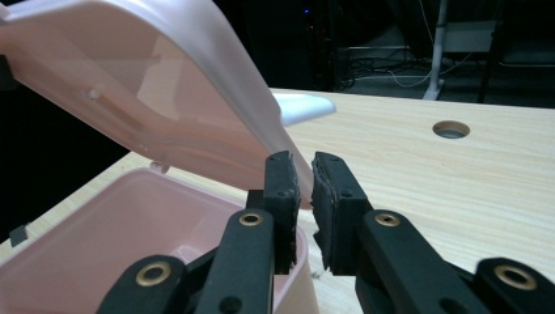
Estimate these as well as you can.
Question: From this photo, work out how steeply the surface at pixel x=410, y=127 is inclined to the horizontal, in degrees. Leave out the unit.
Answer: 0

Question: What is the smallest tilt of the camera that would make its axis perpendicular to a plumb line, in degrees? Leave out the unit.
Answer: 36

